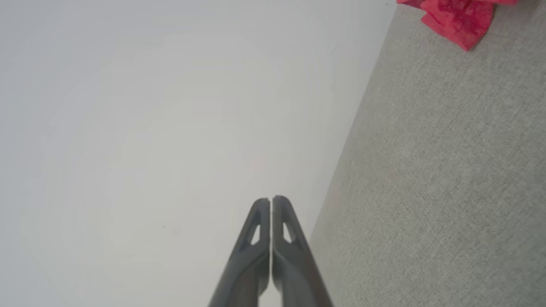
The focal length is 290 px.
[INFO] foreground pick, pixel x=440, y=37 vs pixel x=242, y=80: Pixel x=440, y=37.
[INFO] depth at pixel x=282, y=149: 62 centimeters.
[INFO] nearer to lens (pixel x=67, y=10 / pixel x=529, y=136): Pixel x=529, y=136.
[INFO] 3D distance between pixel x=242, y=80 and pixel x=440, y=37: 38 centimeters.
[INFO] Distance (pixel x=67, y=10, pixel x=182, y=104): 24 centimeters.
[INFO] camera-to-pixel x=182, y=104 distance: 56 centimeters.
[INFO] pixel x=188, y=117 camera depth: 58 centimeters.
